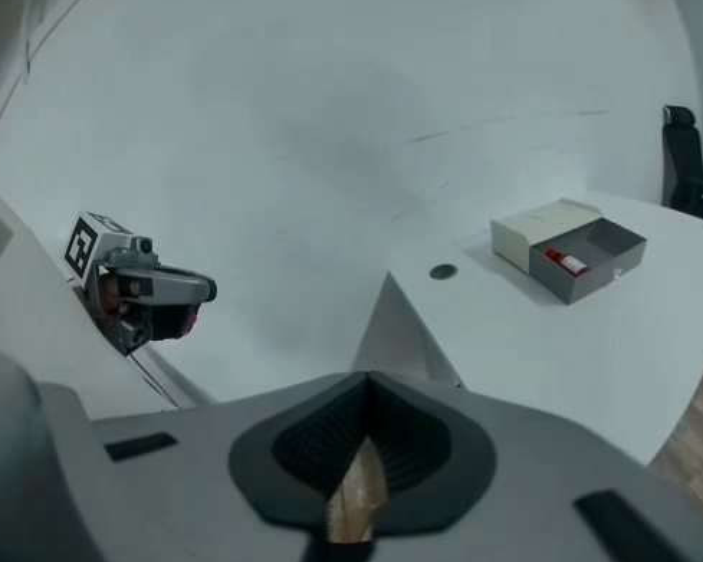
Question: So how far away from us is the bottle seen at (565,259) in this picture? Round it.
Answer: The bottle seen at (565,259) sits about 28 centimeters away.

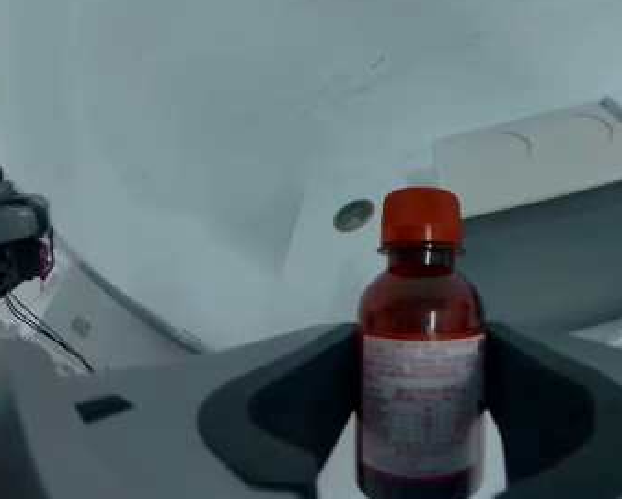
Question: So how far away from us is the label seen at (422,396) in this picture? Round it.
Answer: The label seen at (422,396) sits about 8 centimeters away.

